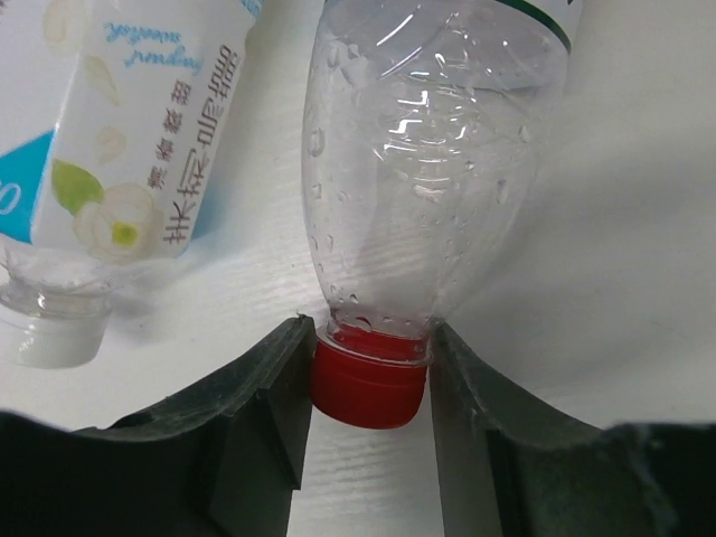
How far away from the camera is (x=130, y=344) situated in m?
0.186

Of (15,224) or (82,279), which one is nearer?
(15,224)

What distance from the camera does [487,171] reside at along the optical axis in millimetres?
111

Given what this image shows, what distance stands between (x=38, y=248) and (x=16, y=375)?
0.095 metres

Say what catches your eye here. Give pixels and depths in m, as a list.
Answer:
- white-labelled bottle (107, 134): 0.126 m

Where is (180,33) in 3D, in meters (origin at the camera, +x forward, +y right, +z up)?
(0.125, -0.045, 0.059)

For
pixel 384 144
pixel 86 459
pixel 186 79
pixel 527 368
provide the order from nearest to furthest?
pixel 86 459
pixel 384 144
pixel 186 79
pixel 527 368

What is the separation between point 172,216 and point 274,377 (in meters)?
0.071

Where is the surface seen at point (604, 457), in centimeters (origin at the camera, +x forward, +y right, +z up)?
(3.4, 1.8, -1.4)

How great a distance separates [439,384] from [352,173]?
0.176ft

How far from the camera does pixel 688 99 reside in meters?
0.141

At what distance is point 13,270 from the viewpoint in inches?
5.60

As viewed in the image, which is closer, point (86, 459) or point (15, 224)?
point (86, 459)

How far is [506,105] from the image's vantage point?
0.109m

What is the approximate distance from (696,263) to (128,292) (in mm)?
195

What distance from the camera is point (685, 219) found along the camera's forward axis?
0.466ft

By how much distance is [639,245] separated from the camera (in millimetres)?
145

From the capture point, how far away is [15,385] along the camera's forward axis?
0.199 m
